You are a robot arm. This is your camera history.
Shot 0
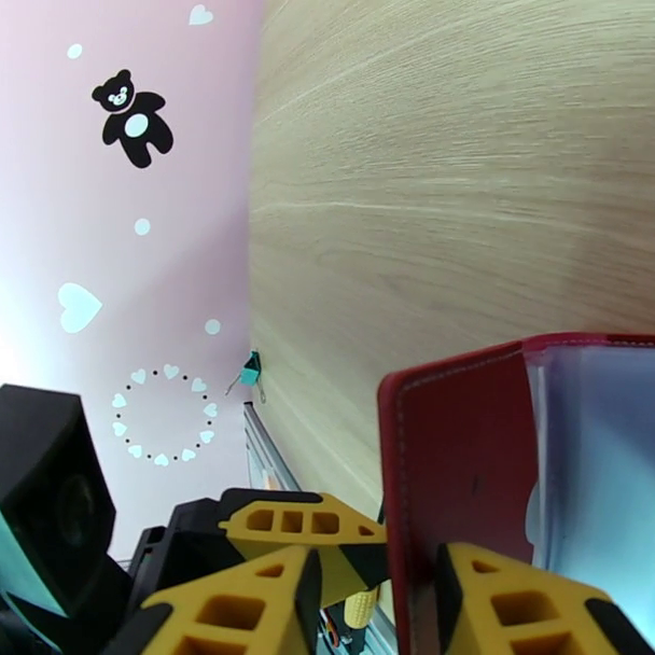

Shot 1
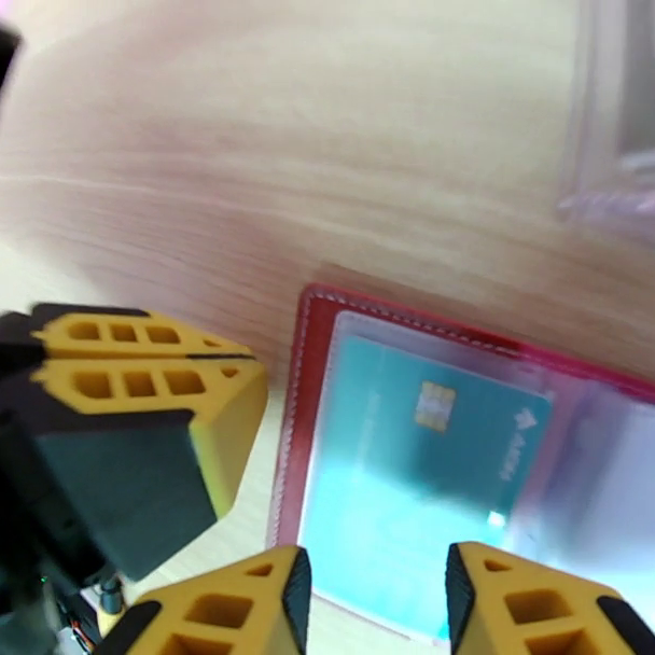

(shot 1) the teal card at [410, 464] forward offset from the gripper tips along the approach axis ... 3 cm
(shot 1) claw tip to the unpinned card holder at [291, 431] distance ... 6 cm
